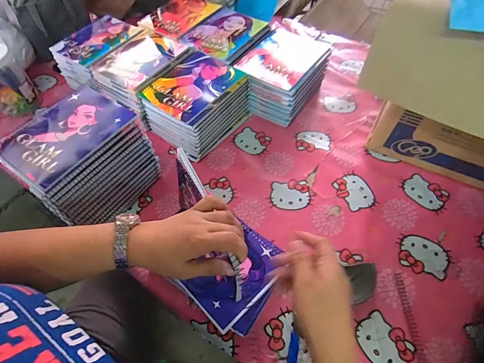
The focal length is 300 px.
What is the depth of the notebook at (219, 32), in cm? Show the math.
Endpoints: (180, 40), (270, 27)
True size ≈ 23.8 cm
Size in the image = √((270 − 180)² + (40 − 27)²) = 91 px
Distance from the camera = focal length × true size ÷ size in the image = 300 × 23.8 ÷ 91 = 78.5 cm
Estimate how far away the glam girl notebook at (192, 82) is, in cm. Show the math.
Endpoints: (139, 93), (246, 93)
True size ≈ 23.9 cm
Size in the image = 246 − 139 = 107 px
Distance from the camera = focal length × true size ÷ size in the image = 300 × 23.9 ÷ 107 = 67.0 cm
